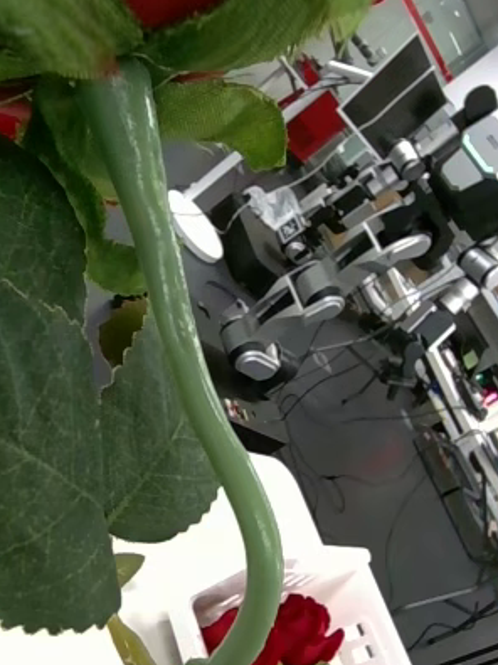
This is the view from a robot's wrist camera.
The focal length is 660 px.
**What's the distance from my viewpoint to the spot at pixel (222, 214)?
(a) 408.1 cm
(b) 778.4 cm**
a

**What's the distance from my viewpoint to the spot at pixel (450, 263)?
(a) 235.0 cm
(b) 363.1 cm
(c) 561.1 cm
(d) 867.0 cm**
a

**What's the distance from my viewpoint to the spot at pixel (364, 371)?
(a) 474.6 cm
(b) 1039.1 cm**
a

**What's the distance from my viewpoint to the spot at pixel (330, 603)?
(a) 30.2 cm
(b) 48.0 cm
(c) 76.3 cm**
c

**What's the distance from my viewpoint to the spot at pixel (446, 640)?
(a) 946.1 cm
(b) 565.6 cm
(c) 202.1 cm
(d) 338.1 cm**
d

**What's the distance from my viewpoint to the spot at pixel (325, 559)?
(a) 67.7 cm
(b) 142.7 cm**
a

